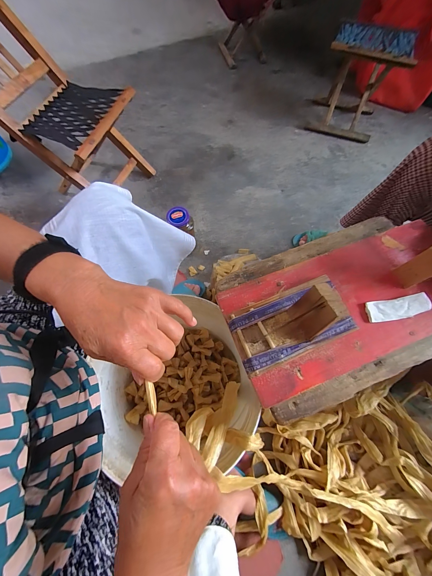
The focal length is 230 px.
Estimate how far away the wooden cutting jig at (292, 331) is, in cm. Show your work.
Edges: (238, 349), (343, 302)
Actual size ≈ 14.3 cm
Size in pixels = sqrt((343 - 238)^2 + (349 - 302)^2) = 115 px
Depth = focal length * actual size / size in pixels = 230 * 14.3 / 115 = 28.6 cm
